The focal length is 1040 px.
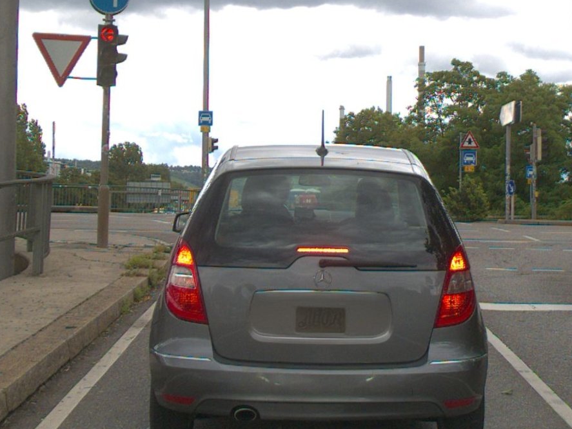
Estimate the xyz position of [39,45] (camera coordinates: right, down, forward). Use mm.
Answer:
(-3467, -2265, 14679)

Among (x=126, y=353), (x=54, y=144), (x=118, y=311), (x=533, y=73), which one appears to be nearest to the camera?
(x=126, y=353)

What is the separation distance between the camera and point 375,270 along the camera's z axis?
5.04 metres

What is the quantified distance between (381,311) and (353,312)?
0.15 meters

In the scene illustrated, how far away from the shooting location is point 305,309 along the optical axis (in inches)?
200

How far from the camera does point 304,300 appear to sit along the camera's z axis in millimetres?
4861

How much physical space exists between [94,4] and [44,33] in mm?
837

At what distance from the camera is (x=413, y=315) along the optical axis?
16.5 feet

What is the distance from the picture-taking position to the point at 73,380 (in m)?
7.05

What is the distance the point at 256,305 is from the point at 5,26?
7463 mm

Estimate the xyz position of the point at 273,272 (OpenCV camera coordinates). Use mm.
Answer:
(-62, 268, 5076)

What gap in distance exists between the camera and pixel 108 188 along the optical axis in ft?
135

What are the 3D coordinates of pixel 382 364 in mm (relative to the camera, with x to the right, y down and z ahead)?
(466, 688, 5076)

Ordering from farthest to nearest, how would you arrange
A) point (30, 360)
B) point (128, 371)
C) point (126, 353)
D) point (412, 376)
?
point (126, 353) > point (128, 371) > point (30, 360) > point (412, 376)

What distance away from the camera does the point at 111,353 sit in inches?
315

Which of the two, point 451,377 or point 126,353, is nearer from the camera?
point 451,377

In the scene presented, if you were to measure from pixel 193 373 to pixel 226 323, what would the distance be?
274 millimetres

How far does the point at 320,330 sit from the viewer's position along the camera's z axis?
5232 mm

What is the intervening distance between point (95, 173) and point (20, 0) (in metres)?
27.2

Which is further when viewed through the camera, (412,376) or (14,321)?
(14,321)

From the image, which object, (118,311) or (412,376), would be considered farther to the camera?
(118,311)

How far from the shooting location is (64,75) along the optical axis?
595 inches

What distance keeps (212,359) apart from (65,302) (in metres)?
4.81
